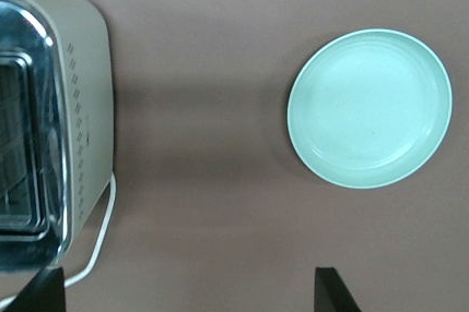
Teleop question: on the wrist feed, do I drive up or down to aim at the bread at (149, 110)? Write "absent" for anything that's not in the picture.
absent
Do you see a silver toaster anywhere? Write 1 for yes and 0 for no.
1
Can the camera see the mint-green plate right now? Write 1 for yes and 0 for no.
1
